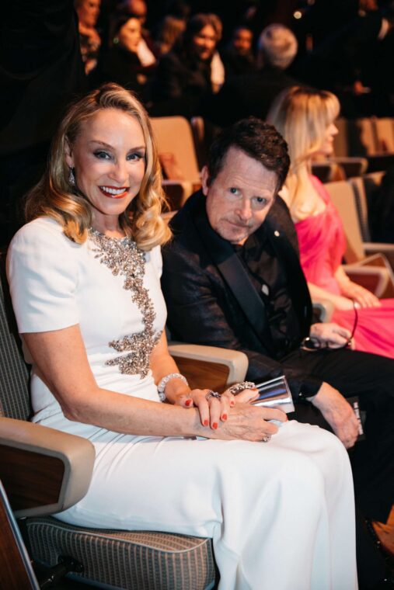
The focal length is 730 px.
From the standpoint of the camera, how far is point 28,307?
1.62 metres

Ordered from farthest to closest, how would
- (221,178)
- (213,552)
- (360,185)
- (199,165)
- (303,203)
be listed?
(199,165), (360,185), (303,203), (221,178), (213,552)

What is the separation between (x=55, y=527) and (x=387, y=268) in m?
2.33

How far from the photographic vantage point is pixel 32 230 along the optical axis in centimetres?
167

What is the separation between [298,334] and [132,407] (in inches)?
36.2

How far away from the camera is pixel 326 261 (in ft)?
10.2

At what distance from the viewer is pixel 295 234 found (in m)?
2.54

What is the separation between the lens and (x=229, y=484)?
1543mm

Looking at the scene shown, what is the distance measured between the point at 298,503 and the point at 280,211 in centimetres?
123

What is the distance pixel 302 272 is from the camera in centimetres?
241

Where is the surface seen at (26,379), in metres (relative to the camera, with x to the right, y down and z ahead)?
(-0.44, 0.22, 1.88)

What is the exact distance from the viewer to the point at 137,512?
1.58m

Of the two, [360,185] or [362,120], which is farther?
[362,120]

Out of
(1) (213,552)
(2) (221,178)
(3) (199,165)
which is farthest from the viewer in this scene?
(3) (199,165)

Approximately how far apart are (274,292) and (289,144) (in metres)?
0.87

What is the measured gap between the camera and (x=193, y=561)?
1498mm

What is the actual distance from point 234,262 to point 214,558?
0.94 m

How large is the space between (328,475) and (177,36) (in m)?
5.32

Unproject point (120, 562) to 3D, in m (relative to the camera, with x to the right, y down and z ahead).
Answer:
(-0.16, 0.56, 1.55)

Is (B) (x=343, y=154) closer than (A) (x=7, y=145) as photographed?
No

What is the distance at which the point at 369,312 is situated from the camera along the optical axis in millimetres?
2797

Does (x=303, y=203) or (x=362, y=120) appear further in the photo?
(x=362, y=120)

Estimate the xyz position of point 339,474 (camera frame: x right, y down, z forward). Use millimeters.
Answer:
(326, 411, 1672)
